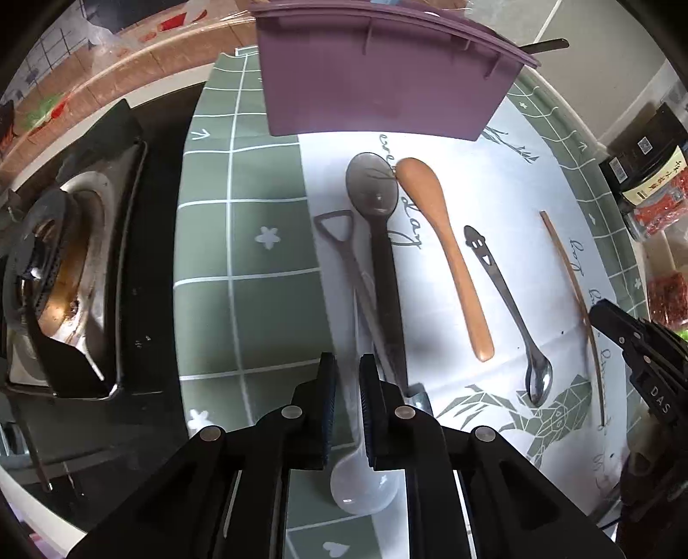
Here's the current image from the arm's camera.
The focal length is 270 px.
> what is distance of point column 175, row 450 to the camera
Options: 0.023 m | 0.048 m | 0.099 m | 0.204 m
0.099 m
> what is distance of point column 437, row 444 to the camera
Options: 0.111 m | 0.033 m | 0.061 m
0.061 m
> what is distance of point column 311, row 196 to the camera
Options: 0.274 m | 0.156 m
0.156 m
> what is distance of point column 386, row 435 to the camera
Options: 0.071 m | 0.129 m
0.071 m
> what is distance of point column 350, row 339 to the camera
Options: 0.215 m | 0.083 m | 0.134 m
0.134 m
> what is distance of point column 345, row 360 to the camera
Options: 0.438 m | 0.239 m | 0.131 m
0.131 m
